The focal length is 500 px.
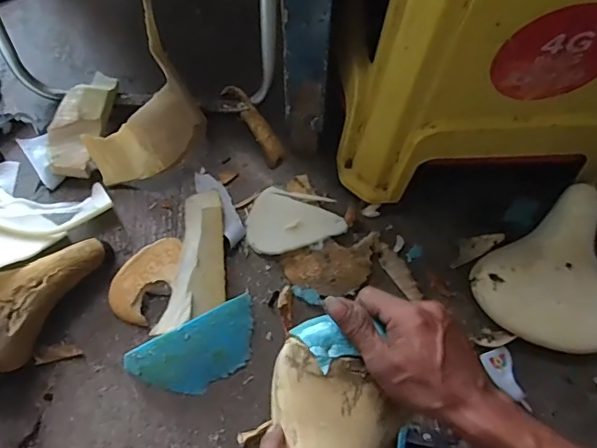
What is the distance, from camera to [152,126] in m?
0.687

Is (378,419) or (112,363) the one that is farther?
(112,363)

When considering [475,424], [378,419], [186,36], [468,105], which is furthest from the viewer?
[186,36]

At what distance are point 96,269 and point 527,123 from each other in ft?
1.901

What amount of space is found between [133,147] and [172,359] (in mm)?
302

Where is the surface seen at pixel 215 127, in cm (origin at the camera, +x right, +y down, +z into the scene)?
(-13.2, -15.3, 77.8)

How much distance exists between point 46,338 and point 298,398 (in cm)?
40.4

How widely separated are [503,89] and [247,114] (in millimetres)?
356

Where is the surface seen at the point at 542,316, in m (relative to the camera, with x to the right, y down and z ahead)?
(0.294, 0.112, 0.634)

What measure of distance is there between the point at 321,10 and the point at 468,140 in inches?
9.00

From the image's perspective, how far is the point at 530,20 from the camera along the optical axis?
0.470 metres

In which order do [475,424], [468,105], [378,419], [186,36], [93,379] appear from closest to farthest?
1. [475,424]
2. [378,419]
3. [468,105]
4. [93,379]
5. [186,36]

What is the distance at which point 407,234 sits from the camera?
0.713 m

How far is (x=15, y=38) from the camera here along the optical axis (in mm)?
837

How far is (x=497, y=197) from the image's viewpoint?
2.382 feet

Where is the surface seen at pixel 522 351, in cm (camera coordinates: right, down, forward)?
(27.5, 15.8, 64.4)

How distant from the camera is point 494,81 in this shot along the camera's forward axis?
0.536 m

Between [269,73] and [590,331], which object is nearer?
[590,331]

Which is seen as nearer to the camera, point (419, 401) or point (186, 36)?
point (419, 401)

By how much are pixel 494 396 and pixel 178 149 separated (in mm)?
514

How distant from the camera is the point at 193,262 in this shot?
26.08 inches

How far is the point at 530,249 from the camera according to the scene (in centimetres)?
64.8

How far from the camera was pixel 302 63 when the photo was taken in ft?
1.952
